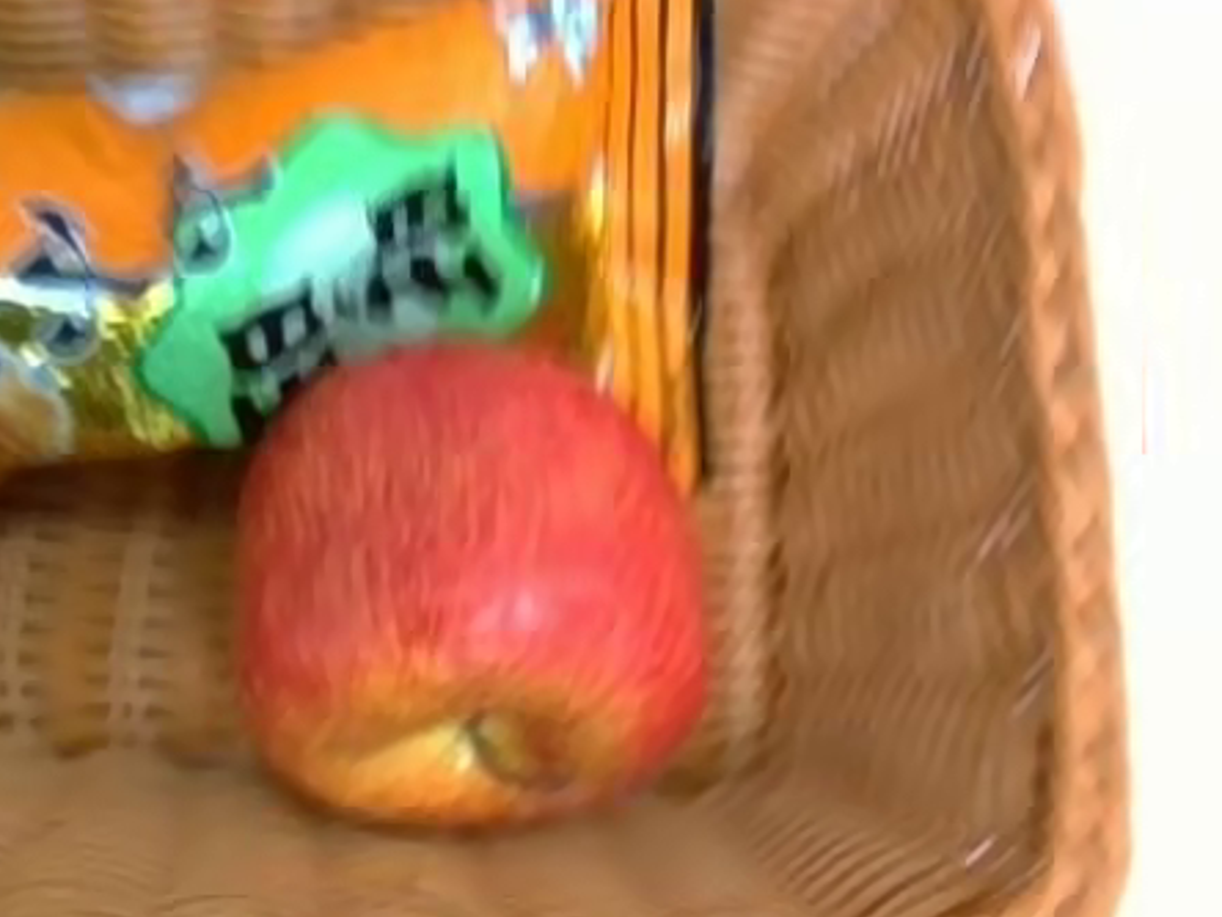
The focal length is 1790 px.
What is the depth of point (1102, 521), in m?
0.278
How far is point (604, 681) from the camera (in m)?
0.281
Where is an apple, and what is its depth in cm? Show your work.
Position in the image: (472, 582)
Endpoints: (470, 345), (470, 830)
Apparent size = 830 - 345 = 485 px
Physical size ≈ 8.0 cm
Depth = focal length × physical size / apparent size = 1790 × 8.0 / 485 = 29.5 cm
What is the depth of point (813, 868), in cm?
28.4
